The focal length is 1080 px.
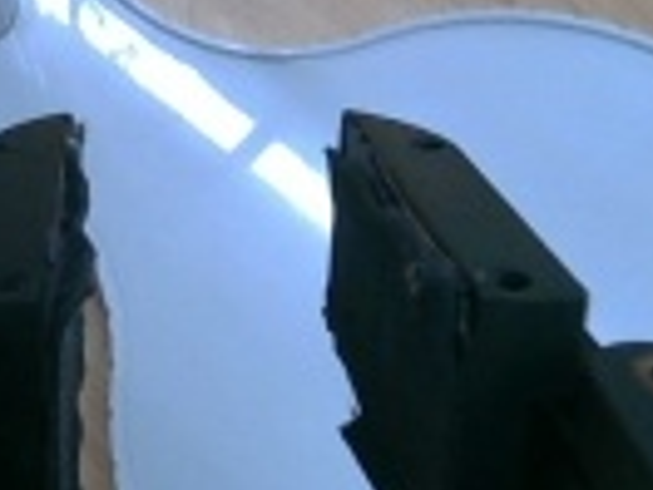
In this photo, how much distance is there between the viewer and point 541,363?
0.080 metres

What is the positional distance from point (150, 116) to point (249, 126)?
2.2 centimetres

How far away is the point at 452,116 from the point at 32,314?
18.0 cm

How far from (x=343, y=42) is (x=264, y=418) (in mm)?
86

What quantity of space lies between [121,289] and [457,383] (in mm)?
156

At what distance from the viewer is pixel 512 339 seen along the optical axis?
0.258 feet

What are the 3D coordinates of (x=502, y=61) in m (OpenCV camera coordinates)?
(0.038, -0.041, 0.247)

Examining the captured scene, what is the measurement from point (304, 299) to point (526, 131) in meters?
0.062

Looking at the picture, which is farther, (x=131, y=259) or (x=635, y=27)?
(x=635, y=27)

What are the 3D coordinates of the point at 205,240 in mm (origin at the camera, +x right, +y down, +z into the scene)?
(-27, -1, 232)

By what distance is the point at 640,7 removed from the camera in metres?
0.263

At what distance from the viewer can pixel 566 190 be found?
0.247 m

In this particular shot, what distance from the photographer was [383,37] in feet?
0.810

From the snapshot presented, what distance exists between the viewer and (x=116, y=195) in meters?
0.229

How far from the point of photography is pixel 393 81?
243 mm

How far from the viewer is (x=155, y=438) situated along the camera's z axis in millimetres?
224

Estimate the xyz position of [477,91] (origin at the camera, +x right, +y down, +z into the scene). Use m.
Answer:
(0.032, -0.034, 0.246)

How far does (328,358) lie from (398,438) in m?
0.143

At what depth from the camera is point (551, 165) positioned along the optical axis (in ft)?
0.811
